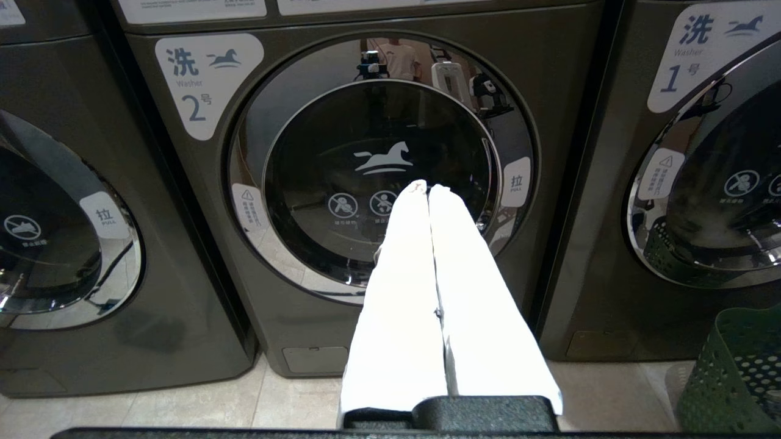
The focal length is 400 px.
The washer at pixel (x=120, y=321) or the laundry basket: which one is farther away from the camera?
washer
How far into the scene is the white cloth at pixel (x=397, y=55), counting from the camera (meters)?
0.563
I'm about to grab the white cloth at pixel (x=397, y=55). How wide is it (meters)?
0.054
